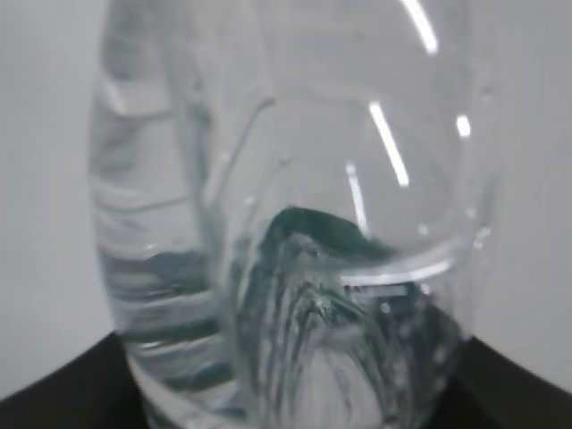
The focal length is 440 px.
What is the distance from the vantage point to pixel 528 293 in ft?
0.68

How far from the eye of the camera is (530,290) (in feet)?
0.68

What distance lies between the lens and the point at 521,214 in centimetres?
21.1

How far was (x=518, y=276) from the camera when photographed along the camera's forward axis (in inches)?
8.19

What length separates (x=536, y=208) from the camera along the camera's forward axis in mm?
209

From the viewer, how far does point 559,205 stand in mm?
206

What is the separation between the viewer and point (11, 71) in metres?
0.19

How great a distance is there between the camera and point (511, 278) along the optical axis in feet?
0.68

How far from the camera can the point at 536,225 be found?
209 millimetres
